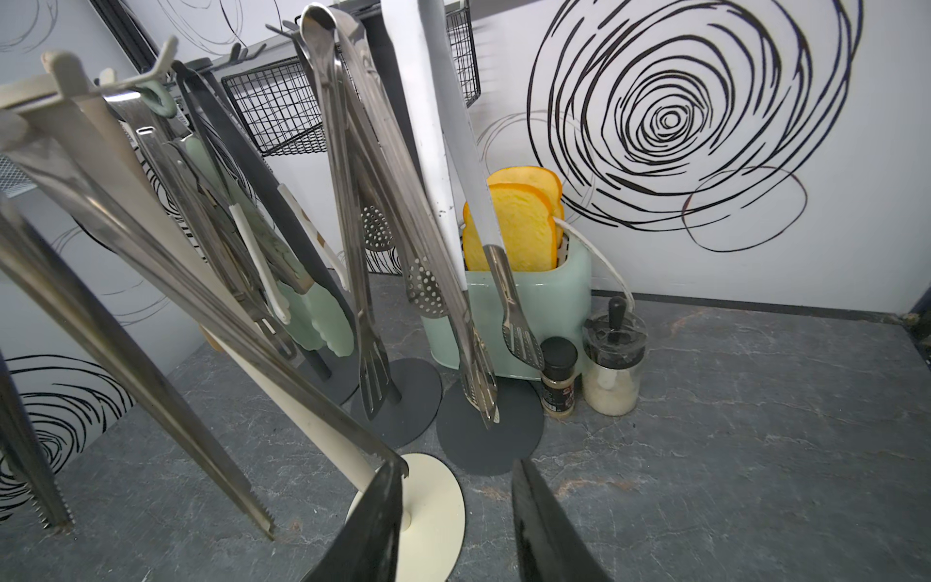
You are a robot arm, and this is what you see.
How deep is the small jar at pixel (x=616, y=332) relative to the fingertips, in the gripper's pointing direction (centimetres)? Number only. 22.5
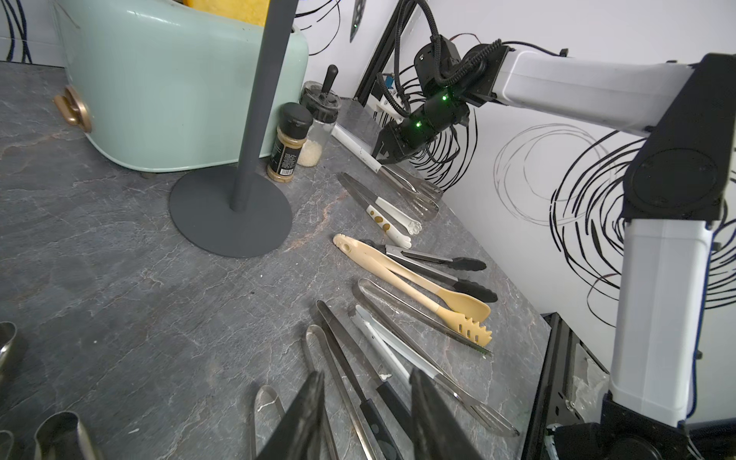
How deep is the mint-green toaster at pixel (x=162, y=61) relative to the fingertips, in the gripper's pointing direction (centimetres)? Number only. 19.5
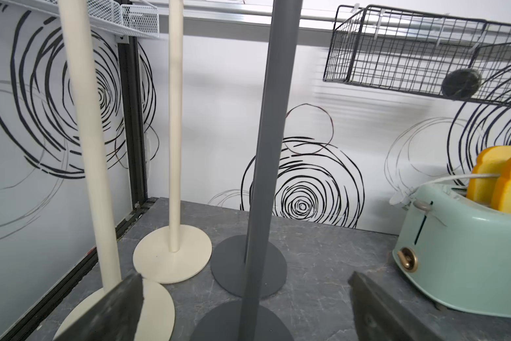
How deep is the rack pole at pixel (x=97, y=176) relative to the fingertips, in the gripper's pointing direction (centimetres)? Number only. 12.1
